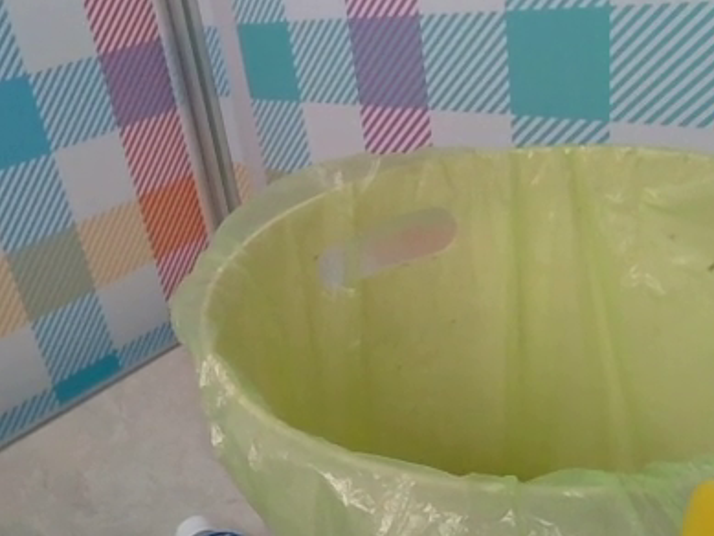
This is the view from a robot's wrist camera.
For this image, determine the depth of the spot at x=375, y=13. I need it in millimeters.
The spot at x=375, y=13 sits about 680 millimeters away.

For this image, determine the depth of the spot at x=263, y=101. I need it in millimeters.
The spot at x=263, y=101 sits about 841 millimeters away.

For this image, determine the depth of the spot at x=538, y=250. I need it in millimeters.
The spot at x=538, y=250 sits about 417 millimeters away.

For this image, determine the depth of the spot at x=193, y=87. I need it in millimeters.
The spot at x=193, y=87 sits about 876 millimeters away.

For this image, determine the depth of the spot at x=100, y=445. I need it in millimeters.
The spot at x=100, y=445 sits about 699 millimeters away.

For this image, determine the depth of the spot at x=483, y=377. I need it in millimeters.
The spot at x=483, y=377 sits about 451 millimeters away.

